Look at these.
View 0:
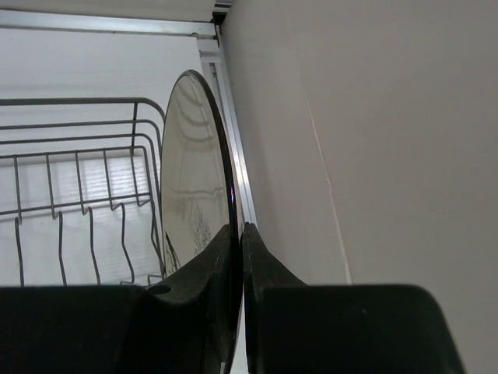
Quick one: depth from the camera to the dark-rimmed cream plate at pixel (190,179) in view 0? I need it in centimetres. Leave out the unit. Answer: 20.5
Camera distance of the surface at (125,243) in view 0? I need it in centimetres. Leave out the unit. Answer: 37.7
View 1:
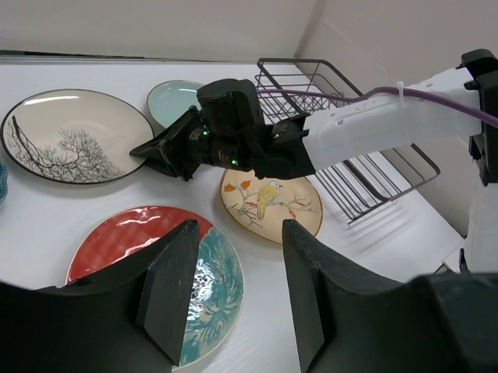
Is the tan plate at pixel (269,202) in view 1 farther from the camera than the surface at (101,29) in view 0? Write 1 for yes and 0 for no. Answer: 1
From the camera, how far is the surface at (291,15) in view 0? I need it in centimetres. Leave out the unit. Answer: 33.4
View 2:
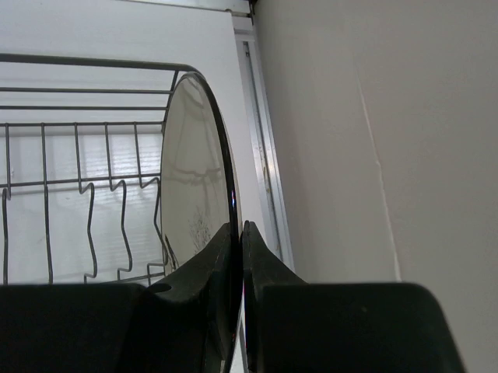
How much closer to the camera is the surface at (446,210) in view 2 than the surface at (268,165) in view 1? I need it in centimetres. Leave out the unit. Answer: 15.1
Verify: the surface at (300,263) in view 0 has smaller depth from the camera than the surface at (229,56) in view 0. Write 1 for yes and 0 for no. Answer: 1
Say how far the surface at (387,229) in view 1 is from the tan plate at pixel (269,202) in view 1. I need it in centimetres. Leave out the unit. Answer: 27.5
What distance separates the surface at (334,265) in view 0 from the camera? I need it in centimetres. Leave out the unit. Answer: 33.2
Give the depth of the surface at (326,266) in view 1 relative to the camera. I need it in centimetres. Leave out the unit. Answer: 8.4
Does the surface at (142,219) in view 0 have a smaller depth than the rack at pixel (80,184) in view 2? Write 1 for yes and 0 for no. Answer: 0
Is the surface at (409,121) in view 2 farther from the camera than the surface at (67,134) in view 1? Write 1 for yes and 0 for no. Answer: 0
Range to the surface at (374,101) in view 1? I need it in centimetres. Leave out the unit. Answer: 34.0
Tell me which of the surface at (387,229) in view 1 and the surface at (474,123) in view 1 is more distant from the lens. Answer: surface at (387,229) in view 1
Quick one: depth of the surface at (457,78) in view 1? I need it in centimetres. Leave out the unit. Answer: 29.9
